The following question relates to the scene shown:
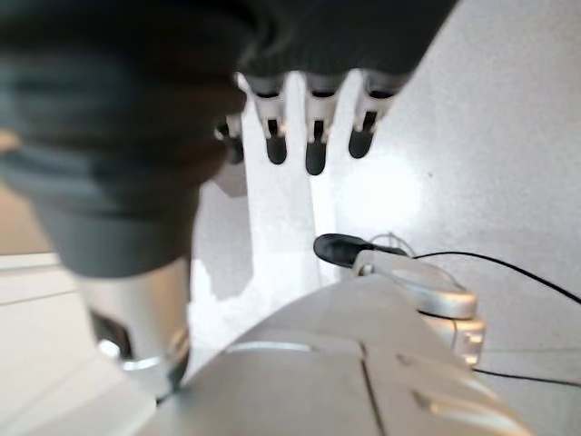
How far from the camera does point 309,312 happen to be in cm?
14.6

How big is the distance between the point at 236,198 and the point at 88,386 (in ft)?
1.55

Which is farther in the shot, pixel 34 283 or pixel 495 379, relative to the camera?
pixel 495 379

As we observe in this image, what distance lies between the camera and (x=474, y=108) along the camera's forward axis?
0.57 m

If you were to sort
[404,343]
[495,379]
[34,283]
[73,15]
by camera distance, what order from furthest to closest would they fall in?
[495,379]
[34,283]
[404,343]
[73,15]

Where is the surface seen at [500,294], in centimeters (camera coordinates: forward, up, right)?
(53.4, -11.6, 41.3)

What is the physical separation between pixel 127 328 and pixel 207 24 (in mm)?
67

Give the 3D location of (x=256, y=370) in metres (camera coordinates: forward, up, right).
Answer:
(0.095, -0.046, -0.007)

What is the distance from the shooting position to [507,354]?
1.724 ft

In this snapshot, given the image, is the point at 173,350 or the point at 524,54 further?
the point at 524,54

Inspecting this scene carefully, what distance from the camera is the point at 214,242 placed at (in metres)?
0.70

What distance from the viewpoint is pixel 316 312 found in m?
0.14

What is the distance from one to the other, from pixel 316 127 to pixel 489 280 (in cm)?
54.6

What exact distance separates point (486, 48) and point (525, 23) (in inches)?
3.26

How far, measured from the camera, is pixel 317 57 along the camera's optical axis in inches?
3.13

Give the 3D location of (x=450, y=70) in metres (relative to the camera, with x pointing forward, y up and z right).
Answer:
(0.584, 0.327, 0.350)

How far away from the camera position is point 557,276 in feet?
1.67

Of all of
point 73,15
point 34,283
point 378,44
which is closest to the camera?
point 73,15

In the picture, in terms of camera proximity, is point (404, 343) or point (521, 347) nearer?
point (404, 343)

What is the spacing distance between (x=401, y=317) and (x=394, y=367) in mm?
64

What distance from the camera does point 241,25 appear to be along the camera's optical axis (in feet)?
0.18

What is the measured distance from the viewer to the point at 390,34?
7.4 centimetres
